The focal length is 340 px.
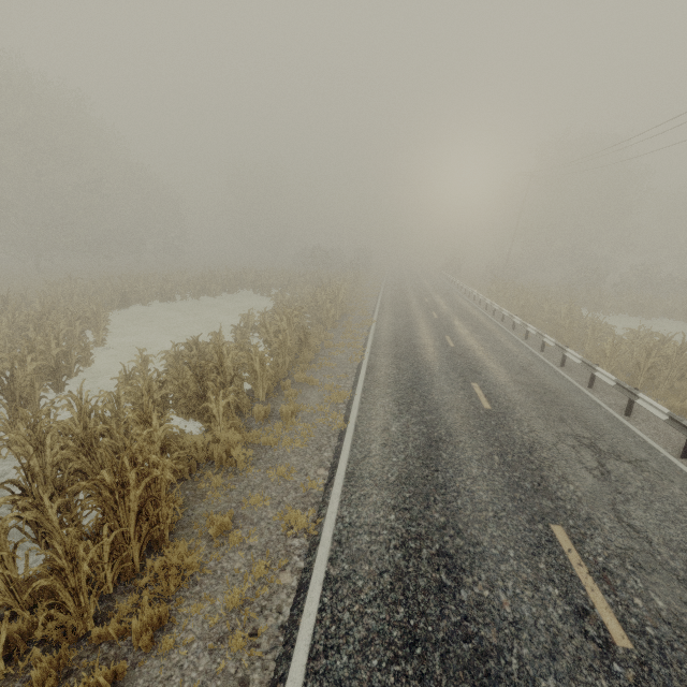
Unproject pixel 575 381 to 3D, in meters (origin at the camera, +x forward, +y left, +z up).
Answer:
(12.01, -8.12, -1.33)

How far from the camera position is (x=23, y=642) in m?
3.92

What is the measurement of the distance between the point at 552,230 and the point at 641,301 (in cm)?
2082

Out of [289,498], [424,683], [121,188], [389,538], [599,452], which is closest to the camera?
[424,683]

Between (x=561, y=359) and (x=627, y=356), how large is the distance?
2.54 metres

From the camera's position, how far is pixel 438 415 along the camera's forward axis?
8.97 m

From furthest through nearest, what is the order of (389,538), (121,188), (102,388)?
(121,188), (102,388), (389,538)

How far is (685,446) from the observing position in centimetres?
785

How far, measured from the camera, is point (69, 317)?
47.6 feet

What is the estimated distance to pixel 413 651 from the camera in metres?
3.84

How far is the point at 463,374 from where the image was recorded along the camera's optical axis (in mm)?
11859

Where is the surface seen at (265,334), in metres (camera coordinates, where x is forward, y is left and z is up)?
(13.29, 3.01, 0.35)

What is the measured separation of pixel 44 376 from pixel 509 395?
13.4 metres

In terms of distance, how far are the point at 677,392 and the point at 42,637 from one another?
16.3 m

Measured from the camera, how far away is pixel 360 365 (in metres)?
12.8

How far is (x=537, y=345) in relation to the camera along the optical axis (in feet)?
54.8

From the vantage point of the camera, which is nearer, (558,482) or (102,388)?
(558,482)

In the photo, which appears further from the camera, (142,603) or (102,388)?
(102,388)

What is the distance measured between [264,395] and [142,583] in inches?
234

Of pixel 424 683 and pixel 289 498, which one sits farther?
pixel 289 498

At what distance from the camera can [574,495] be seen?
6.27m
